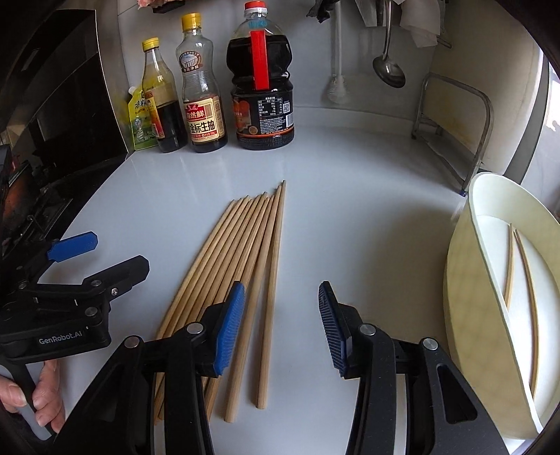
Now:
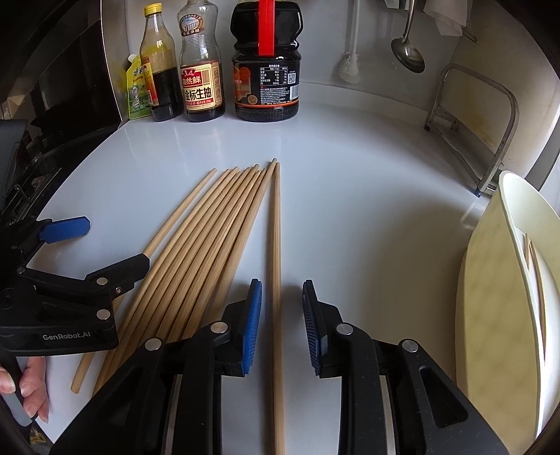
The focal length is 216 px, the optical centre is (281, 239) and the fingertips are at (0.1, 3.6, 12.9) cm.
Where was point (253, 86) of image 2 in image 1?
[253, 118]
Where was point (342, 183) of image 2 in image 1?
[340, 199]
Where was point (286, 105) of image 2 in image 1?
[283, 133]
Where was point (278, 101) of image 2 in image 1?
[276, 130]
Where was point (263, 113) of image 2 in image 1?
[263, 141]
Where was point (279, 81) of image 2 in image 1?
[276, 112]
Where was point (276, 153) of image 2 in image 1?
[279, 176]
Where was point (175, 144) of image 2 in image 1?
[182, 173]
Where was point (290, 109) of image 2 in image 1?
[287, 135]
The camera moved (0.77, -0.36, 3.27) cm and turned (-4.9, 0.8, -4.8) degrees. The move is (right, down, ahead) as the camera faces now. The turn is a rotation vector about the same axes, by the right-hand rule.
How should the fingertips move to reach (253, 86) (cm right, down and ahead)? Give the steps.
Same point in image 1: (253, 118)
Lens distortion: too large to triangulate
Depth ≈ 23.5 cm
Right of the camera ≈ -3.7 cm
Down from the camera ≈ -20.4 cm
Offset = (right, down, depth) − fingertips = (-3.7, -20.4, 23.5) − (0.1, 3.6, 12.9) = (-3.8, -24.0, 10.6) cm
If I closed now, would that point be between the fingertips? no
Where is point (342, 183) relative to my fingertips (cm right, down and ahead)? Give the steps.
Same point in image 1: (340, 199)
Lens distortion: small
With the camera's turn undone = (340, 199) rotated by (4.9, -0.8, 4.8) degrees = (342, 185)
Parallax in y = 185 − 183 = 2 px, too small to triangulate
Depth ≈ 19.4 cm
Right of the camera ≈ 5.8 cm
Down from the camera ≈ -5.3 cm
Offset = (right, down, depth) − fingertips = (5.8, -5.3, 19.4) − (0.1, 3.6, 12.9) = (5.7, -8.9, 6.5) cm
If I closed now, would that point be between the fingertips? no
